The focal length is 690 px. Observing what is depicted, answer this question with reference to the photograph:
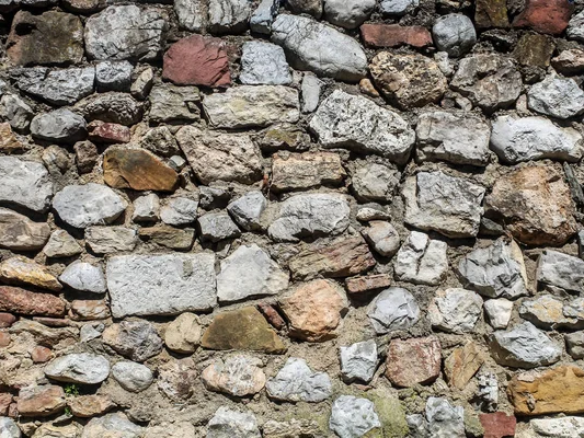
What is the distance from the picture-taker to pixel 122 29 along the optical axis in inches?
89.5

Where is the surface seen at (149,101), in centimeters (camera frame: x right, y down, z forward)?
(-47, -39, 227)

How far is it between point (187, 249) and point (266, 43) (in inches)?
29.2

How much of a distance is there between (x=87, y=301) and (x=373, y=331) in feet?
2.98

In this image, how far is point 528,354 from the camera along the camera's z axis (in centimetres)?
219

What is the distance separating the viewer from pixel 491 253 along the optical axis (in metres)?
2.26

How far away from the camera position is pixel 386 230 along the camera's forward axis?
223cm

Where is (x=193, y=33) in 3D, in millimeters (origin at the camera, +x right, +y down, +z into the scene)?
(-330, -621, 2305)

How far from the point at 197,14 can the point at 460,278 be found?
124cm

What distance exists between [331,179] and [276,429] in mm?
813

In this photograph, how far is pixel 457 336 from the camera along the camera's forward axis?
222 cm

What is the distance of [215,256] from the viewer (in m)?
2.21

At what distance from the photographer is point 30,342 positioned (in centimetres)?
213

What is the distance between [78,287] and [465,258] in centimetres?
125

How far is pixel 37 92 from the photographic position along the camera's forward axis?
2226mm

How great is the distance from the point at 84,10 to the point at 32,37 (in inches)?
7.6

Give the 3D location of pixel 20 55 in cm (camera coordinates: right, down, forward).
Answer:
(-89, -54, 226)

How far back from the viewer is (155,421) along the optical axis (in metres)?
2.12
